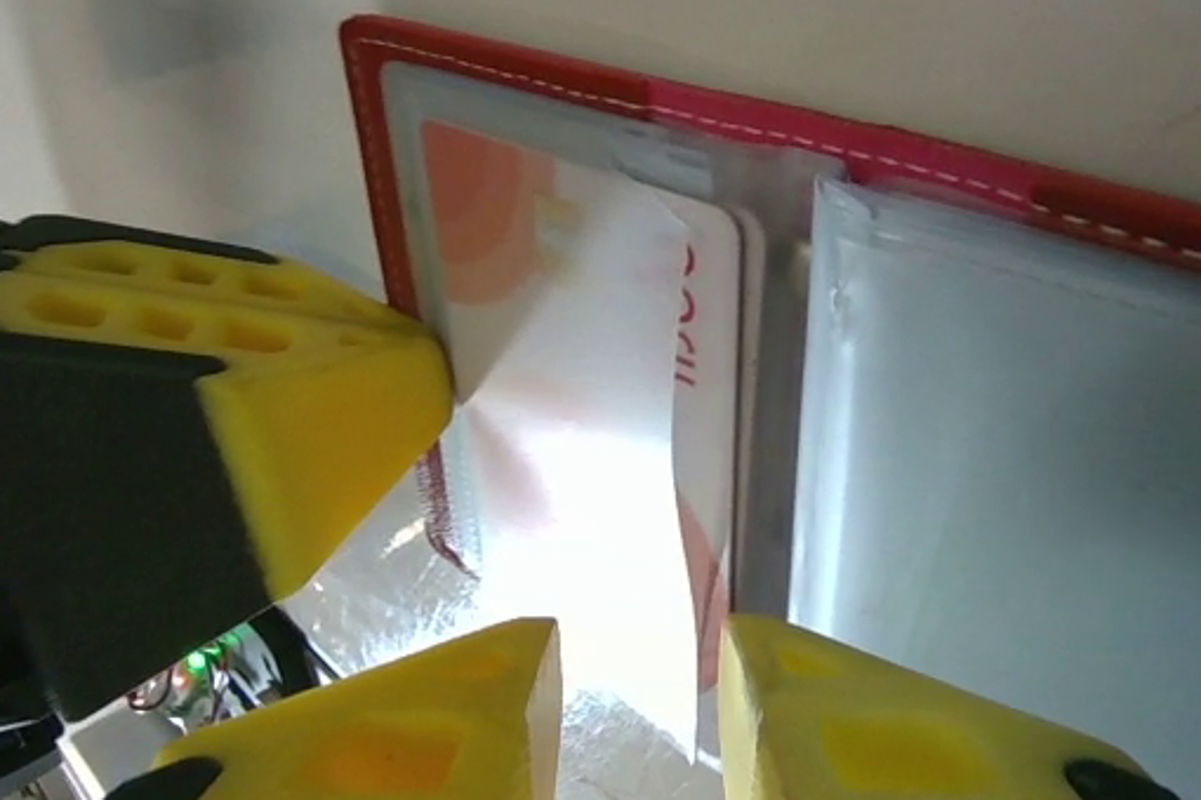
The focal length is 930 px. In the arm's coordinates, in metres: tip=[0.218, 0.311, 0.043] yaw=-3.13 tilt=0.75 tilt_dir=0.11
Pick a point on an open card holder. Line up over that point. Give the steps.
Open card holder: at (1105, 201)
Where the gripper would land: (775, 547)
Gap right in the picture ≈ 0.025 m
Gap up in the picture ≈ 0.050 m
Picture right, in the arm's axes = (cos(yaw), sin(yaw)) = (cos(-3.13), sin(-3.13)) = (-1.000, -0.012)
Picture up, in the arm's axes = (-sin(yaw), cos(yaw)) = (0.012, -1.000)
Move = gap right · picture right + gap up · picture up = 0.025 · (-1.000, -0.012) + 0.050 · (0.012, -1.000) = (-0.024, -0.050) m
Target = tip + move = (0.218, 0.311) + (-0.024, -0.050) = (0.194, 0.261) m
Distance to move = √((-0.024)² + (-0.050)²) = 0.055 m
Already lined up (within 0.02 m)? 0.055 ≥ 0.02, so no
